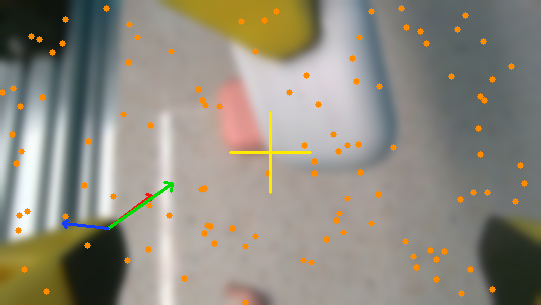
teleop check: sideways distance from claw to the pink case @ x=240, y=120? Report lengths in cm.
5cm to the left

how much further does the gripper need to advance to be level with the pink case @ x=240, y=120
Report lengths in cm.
around 18cm

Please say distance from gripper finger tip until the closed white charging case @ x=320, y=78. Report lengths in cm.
around 4cm

